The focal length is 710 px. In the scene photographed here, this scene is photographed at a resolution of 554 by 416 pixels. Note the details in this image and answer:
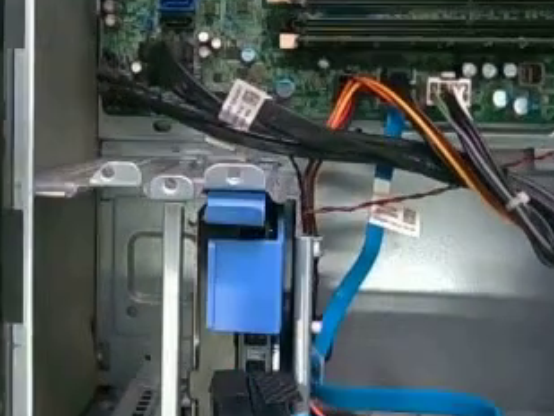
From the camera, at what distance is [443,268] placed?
367mm

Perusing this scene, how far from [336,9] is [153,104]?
0.102 m

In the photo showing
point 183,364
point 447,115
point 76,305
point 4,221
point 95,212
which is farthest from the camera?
point 95,212

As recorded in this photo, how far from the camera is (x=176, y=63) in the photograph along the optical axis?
279 mm

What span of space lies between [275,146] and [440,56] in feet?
0.325

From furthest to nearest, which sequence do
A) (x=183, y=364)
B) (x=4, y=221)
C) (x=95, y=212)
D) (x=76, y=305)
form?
(x=95, y=212) → (x=76, y=305) → (x=183, y=364) → (x=4, y=221)

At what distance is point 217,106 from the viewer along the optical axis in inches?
10.79

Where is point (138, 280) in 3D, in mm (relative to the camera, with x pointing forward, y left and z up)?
(363, 71, -37)

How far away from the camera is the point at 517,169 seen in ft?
1.139

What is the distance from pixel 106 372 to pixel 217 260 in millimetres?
188

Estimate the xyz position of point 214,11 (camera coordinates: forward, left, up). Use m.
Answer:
(0.331, 0.030, 0.094)

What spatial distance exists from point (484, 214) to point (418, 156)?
0.089 meters

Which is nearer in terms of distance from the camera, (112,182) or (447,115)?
(112,182)

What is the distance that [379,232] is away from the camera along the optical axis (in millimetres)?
297

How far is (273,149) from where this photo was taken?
0.926ft

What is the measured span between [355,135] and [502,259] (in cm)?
12.7

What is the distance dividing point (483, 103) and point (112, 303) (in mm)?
206

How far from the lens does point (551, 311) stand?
1.208 ft

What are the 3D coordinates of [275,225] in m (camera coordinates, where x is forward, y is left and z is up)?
(0.214, 0.001, -0.005)

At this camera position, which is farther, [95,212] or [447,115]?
[95,212]

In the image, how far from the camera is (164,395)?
214 mm

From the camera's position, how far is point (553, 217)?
28.7 cm

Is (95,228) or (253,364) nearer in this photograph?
(253,364)
